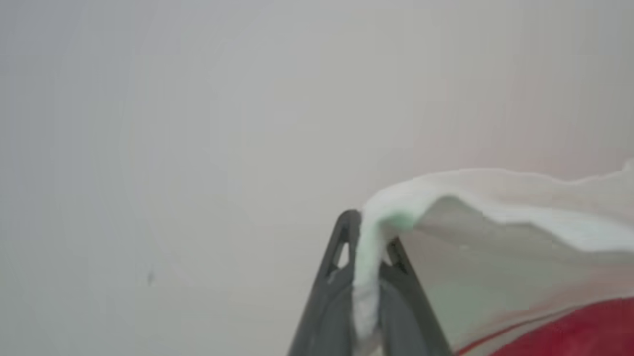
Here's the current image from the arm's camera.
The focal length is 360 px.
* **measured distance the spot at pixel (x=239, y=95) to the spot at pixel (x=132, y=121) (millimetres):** 85
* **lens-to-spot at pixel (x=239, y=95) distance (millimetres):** 297
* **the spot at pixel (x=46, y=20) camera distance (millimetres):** 299
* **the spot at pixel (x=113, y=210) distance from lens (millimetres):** 305
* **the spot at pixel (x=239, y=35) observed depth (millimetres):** 292
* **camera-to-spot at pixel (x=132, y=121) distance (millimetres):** 298
